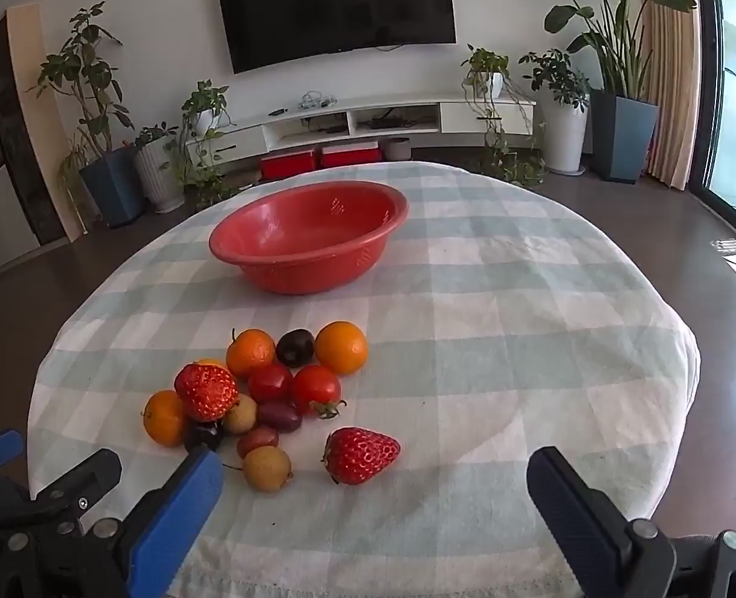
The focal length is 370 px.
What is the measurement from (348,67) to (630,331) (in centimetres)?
224.8

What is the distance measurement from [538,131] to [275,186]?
1814 millimetres

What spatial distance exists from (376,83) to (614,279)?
2153 millimetres

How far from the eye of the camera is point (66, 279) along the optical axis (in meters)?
1.758

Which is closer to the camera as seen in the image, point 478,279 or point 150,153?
point 478,279

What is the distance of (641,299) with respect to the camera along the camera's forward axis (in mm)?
269

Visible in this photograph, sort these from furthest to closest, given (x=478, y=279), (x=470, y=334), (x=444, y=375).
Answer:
(x=478, y=279) → (x=470, y=334) → (x=444, y=375)

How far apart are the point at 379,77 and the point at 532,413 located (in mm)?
2274

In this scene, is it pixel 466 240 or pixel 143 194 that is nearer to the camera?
pixel 466 240

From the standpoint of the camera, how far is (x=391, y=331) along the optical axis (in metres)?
0.282

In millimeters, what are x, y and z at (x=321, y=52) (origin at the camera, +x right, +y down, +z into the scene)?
(-278, -1484, 1841)

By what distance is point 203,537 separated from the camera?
0.161 meters

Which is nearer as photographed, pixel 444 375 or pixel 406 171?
pixel 444 375

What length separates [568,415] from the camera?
0.198 metres

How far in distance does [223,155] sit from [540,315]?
2.158m

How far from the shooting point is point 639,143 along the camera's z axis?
1602mm

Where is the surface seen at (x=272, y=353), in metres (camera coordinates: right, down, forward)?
(-0.067, 0.038, 0.252)

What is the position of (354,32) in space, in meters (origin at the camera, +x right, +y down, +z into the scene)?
(-0.085, -1.572, 1.760)

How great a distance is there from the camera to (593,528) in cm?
5.8

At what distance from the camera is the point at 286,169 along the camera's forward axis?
2.163m

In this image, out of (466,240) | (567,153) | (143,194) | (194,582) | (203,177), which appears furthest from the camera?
(143,194)

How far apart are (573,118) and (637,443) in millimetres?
2064

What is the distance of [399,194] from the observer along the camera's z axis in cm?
35.7
